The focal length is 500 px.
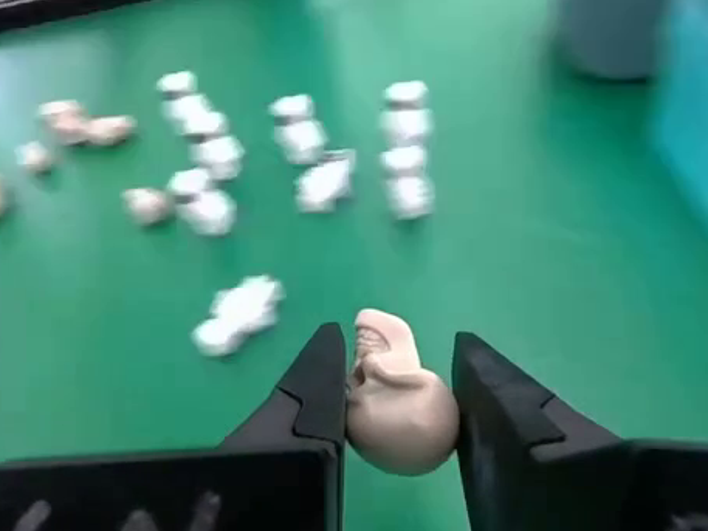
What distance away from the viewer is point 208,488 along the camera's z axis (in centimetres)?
3.7

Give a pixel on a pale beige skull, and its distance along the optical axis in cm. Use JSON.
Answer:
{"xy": [398, 412], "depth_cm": 8.8}

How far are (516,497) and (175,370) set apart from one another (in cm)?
15.5

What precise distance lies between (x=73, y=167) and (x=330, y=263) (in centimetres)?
16.9

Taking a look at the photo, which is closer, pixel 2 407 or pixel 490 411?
pixel 490 411

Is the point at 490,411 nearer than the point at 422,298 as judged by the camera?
Yes

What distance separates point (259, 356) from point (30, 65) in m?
0.315

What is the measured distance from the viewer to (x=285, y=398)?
0.245ft

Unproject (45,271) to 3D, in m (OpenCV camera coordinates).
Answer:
(-0.144, 0.003, 0.233)

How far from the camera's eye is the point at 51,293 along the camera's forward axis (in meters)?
0.224

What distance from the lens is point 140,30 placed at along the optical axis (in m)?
0.374

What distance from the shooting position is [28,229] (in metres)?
0.253

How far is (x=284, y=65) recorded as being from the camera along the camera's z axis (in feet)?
1.049

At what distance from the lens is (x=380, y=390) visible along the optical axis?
9.2cm

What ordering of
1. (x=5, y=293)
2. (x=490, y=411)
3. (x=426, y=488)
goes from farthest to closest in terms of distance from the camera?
(x=5, y=293), (x=426, y=488), (x=490, y=411)

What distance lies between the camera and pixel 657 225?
0.686 ft

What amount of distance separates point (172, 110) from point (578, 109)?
229 millimetres

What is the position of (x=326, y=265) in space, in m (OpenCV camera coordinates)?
(-0.012, 0.000, 0.216)
